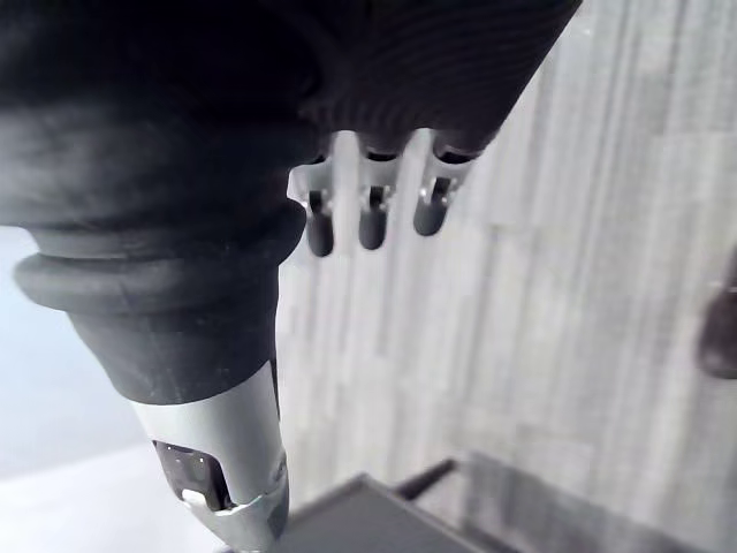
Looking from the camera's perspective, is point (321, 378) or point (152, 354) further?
point (321, 378)

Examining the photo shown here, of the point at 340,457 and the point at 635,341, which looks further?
the point at 340,457

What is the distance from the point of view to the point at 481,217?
61.4 cm

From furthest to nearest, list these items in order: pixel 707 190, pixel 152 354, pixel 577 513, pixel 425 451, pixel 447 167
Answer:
pixel 425 451, pixel 577 513, pixel 707 190, pixel 447 167, pixel 152 354

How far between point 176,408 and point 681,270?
23.57 inches

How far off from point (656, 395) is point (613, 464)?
120 millimetres

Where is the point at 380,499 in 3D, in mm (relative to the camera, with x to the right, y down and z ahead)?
(32, 314, 522)

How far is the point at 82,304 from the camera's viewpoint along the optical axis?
0.181ft

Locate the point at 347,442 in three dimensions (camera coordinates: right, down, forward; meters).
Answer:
(-0.029, 0.370, 0.843)

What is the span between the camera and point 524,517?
580 mm

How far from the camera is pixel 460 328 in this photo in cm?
64.7

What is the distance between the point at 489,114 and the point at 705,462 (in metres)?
0.599

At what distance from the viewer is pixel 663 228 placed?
460mm

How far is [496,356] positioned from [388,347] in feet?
0.767

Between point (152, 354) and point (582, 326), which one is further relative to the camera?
point (582, 326)

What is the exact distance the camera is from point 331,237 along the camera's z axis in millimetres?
177

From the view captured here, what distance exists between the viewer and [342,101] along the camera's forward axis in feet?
0.256

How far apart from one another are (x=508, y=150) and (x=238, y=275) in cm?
63.4

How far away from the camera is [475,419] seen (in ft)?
2.071

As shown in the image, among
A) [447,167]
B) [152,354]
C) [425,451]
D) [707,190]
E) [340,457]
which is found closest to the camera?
[152,354]

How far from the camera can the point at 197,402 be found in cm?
6.7

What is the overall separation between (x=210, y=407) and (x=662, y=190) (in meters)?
0.607

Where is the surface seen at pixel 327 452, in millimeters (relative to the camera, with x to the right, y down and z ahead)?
(-80, 412, 885)
